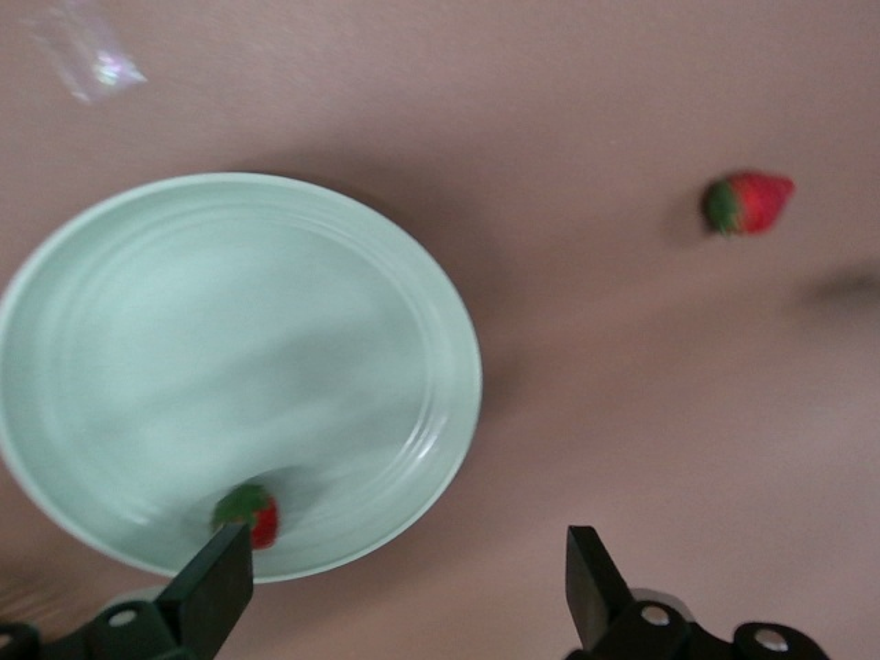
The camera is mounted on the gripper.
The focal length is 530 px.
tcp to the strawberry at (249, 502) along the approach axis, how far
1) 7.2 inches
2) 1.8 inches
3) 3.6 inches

3

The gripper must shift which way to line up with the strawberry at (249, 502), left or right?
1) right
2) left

2

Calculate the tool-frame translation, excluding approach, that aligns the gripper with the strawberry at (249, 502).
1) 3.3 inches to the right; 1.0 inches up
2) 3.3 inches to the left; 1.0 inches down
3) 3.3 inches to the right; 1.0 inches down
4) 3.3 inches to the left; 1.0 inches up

2

